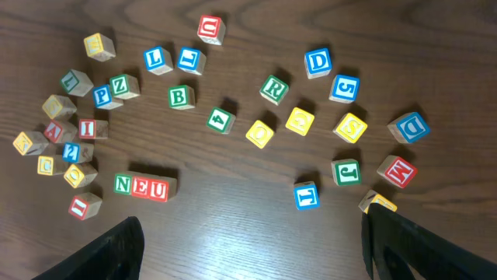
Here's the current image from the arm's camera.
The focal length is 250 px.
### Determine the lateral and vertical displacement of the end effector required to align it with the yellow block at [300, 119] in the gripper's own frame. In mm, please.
right: 72, down: 46

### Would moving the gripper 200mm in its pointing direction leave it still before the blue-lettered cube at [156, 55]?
yes

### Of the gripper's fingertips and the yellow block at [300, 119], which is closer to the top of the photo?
the yellow block at [300, 119]

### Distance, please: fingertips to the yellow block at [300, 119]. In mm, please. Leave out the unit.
263

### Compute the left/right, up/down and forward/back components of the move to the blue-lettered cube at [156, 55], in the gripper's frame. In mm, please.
left: 137, up: 28, forward: 321

